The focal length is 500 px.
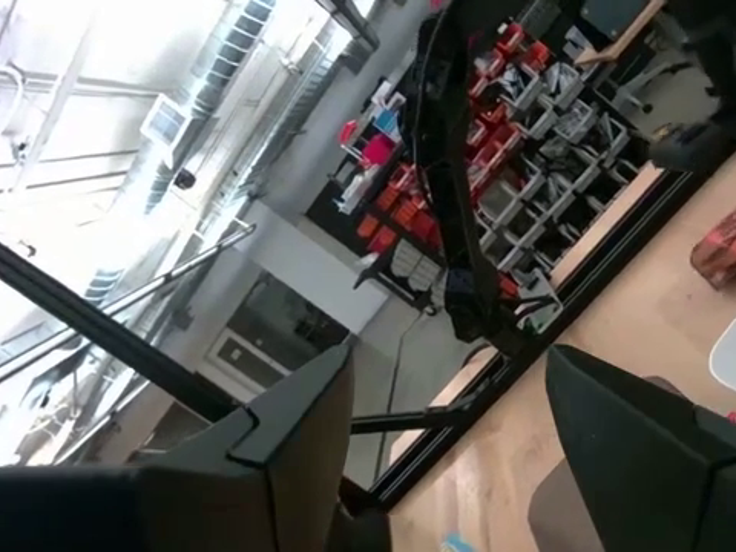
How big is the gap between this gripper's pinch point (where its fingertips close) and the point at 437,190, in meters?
0.46

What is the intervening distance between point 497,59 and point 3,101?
272.7 cm

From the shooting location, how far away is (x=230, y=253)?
5.06 meters

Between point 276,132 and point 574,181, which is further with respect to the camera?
point 276,132

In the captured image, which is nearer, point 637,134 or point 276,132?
point 637,134

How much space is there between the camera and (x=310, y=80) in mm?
4573

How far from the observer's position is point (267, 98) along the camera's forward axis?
14.996ft

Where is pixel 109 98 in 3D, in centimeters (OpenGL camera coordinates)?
(-178.5, 122.9, -354.5)

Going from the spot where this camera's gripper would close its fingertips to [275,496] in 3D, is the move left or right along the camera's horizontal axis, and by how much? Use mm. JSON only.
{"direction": "left", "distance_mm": 29}

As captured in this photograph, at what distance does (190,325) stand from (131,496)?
5448 millimetres

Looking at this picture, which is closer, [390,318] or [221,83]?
[221,83]

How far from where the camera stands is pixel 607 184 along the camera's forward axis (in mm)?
2088

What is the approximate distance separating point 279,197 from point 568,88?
3.39m

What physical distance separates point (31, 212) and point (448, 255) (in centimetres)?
382.6

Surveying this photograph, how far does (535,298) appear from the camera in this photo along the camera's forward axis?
0.70 m

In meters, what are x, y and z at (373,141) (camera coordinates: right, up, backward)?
(0.030, 0.660, -2.445)

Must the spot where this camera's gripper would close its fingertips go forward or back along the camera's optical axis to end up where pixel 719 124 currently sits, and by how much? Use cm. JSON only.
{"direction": "forward", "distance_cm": 24.6}

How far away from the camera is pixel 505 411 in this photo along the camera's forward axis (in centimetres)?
65.3

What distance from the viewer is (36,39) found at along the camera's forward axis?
2.82 metres

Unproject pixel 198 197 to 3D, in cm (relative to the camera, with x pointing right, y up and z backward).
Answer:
(-151.0, 70.8, -454.7)

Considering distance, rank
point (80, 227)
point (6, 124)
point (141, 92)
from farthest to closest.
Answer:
1. point (80, 227)
2. point (141, 92)
3. point (6, 124)

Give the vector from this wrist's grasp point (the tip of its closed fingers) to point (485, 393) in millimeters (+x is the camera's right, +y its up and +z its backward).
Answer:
(149, -147, -584)

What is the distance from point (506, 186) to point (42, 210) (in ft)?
10.66

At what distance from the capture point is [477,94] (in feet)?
6.89

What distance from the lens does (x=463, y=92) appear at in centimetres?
48.4

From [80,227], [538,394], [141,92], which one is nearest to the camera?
[538,394]

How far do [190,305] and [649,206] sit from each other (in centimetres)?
501.1
